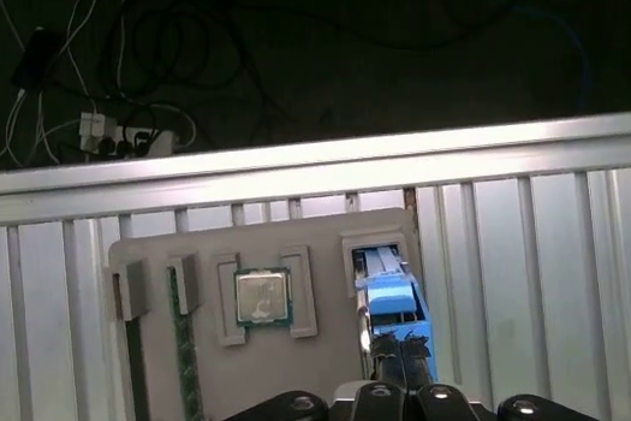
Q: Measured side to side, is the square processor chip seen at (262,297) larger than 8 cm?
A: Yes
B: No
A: B
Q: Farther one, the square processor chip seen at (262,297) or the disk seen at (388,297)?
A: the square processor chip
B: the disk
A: A
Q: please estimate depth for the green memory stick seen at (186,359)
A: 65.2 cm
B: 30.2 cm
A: B
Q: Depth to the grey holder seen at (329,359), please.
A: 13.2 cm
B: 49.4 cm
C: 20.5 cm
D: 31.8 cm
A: D
